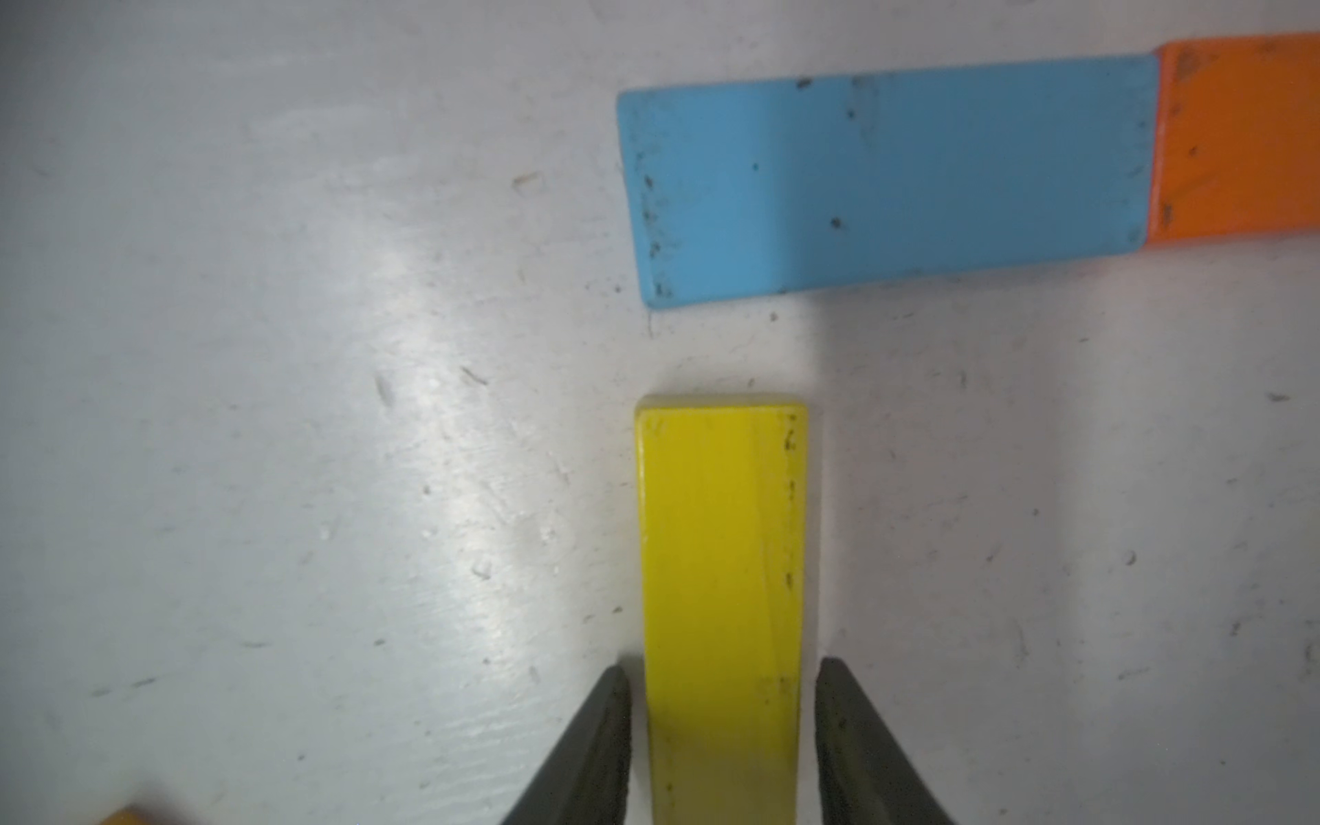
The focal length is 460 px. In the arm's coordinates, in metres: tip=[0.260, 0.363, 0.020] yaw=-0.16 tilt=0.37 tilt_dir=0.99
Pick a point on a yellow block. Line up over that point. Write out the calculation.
Yellow block: at (724, 572)
Where the gripper would land: (710, 694)
Offset right in the picture ≈ -0.001 m
Offset up in the picture ≈ 0.029 m
Picture right, in the arm's axes = (cos(yaw), sin(yaw)) = (cos(-0.16), sin(-0.16)) = (0.987, -0.159)
Picture up, in the arm's axes = (-sin(yaw), cos(yaw)) = (0.159, 0.987)
Move = offset right · picture right + offset up · picture up = -0.001 · (0.987, -0.159) + 0.029 · (0.159, 0.987) = (0.004, 0.029) m
Target = tip + move = (0.260, 0.363) + (0.004, 0.029) = (0.264, 0.392) m
Length of the move = √(0.004² + 0.029²) = 0.029 m
Lined up before moving (within 0.02 m)? 0.029 ≥ 0.02, so no
